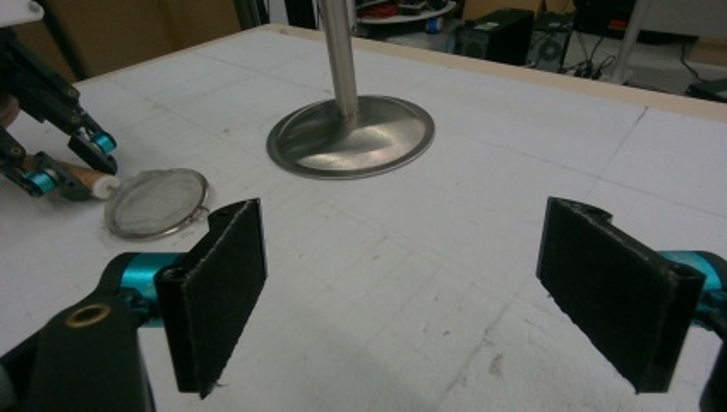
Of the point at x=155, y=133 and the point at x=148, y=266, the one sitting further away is the point at x=155, y=133.
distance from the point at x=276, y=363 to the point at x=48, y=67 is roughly 28 cm
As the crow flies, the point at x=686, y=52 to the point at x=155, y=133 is 262 cm.
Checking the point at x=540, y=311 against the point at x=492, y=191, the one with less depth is the point at x=540, y=311.
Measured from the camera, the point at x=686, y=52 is 197 cm away.
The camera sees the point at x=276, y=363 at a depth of 17 cm.
